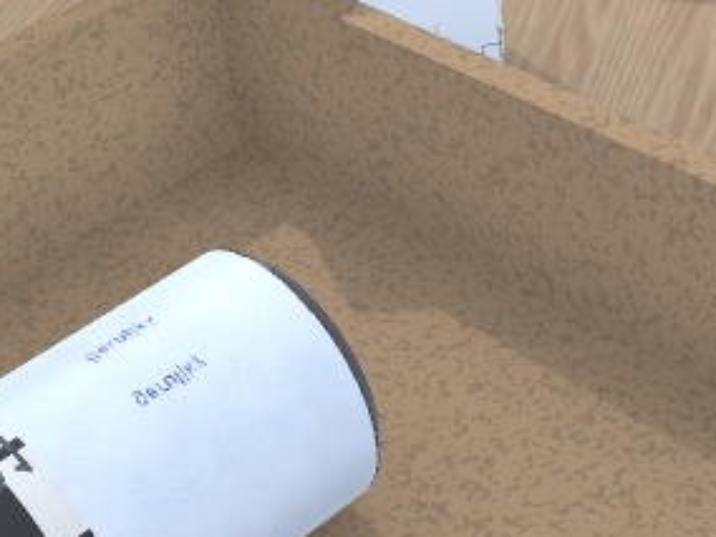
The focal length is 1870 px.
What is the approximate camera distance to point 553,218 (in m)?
0.535

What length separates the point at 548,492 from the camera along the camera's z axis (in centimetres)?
49.7

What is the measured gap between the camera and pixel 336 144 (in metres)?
0.606

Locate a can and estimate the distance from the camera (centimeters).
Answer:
(112, 490), 42.9 centimeters

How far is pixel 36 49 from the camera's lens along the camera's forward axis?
581 mm
